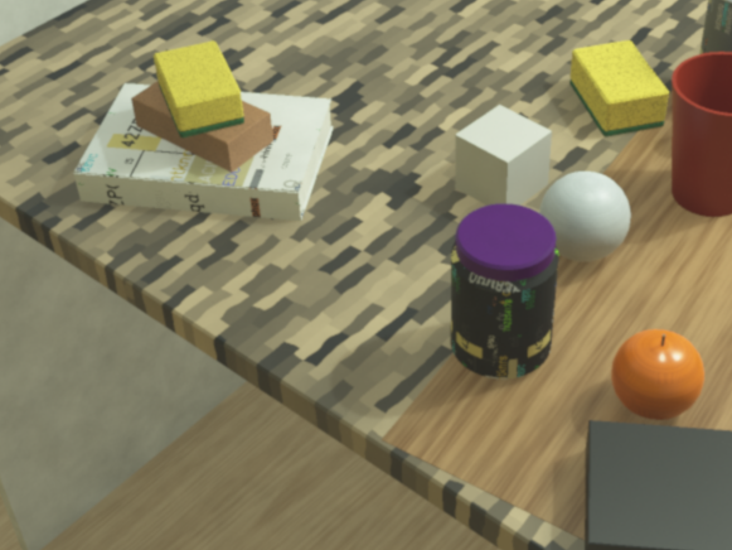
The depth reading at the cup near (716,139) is 38.5 in.
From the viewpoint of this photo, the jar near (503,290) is 33.6 in away.
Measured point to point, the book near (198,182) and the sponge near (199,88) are 3.1 in apart.
